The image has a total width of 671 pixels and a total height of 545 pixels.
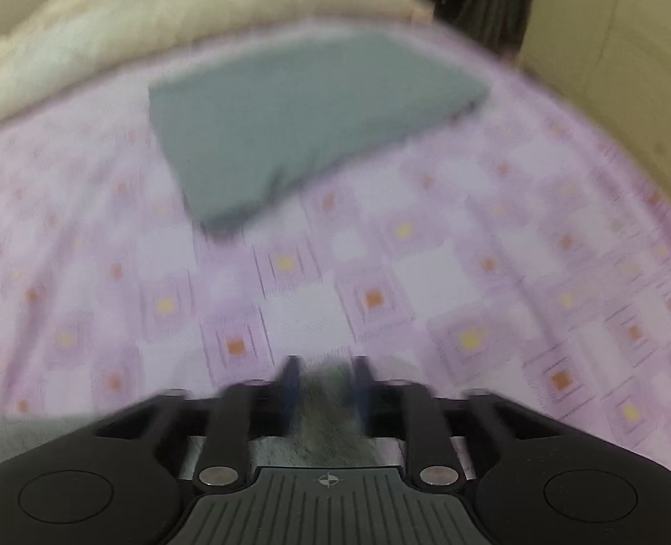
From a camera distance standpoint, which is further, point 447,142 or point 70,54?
point 70,54

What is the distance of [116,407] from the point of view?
16.3 cm

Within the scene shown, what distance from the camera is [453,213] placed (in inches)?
9.37

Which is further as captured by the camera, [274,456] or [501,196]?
[501,196]

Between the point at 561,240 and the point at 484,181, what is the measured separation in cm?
7.4

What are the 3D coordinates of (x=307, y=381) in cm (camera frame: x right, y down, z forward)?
(-1.4, 5.3, 17.5)

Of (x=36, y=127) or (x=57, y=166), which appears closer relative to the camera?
(x=57, y=166)

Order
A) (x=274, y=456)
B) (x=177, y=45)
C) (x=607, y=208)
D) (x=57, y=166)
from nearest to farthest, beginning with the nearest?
(x=274, y=456) → (x=607, y=208) → (x=57, y=166) → (x=177, y=45)

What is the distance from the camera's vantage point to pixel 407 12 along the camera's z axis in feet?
1.562

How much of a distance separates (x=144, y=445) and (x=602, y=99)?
161.2 cm

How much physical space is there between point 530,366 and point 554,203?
14.2 centimetres

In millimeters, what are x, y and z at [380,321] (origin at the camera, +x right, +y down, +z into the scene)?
(24, 26, 194)

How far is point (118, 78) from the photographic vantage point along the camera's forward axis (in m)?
0.411

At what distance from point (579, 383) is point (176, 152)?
32.5cm

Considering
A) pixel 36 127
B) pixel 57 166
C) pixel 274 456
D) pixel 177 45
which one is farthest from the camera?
pixel 177 45

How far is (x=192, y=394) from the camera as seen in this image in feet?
0.559

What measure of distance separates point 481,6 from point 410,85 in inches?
76.28

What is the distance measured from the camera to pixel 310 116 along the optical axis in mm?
283

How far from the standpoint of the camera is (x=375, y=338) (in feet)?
0.617

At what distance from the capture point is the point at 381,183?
25.5 centimetres

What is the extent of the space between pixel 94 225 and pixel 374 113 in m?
0.245

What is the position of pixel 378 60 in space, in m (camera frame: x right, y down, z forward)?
(0.046, -0.224, 0.341)

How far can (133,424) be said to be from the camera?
2.73 inches
